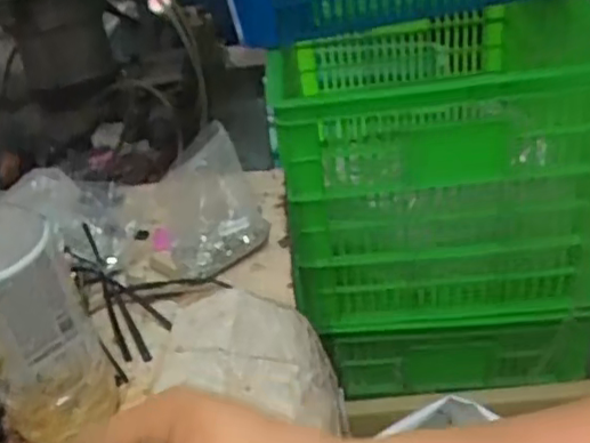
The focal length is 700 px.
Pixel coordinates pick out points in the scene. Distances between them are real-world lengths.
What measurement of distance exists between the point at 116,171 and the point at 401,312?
102.4 cm

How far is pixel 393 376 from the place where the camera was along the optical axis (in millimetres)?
2255

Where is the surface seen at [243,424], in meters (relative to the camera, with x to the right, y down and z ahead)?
(-0.021, 0.083, 0.289)

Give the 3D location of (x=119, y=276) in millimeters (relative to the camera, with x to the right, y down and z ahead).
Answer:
(-231, 73, 913)

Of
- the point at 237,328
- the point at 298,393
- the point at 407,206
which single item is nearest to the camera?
the point at 298,393

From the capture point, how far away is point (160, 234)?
3.361ft

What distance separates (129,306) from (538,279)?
1569 mm

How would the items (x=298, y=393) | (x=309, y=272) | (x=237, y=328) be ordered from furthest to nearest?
(x=309, y=272) > (x=237, y=328) > (x=298, y=393)

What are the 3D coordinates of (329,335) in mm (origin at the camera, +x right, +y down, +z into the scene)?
(114, 381, 2376)

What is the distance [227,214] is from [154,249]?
122mm

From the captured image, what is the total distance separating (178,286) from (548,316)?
5.059 ft

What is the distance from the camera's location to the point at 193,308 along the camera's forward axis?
30.14 inches

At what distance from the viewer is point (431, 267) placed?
7.537ft

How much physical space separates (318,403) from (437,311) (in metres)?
1.609

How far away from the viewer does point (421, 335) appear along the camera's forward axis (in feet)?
7.174

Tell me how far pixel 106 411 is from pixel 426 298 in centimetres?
171.8

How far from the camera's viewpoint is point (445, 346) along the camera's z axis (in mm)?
2183

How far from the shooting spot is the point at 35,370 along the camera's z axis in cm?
50.5

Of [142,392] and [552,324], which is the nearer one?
[142,392]

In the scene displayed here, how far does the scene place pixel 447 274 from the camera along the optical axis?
223.9 centimetres

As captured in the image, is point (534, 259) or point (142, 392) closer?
point (142, 392)

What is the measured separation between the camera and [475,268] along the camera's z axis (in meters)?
2.201

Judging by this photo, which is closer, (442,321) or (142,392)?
(142,392)
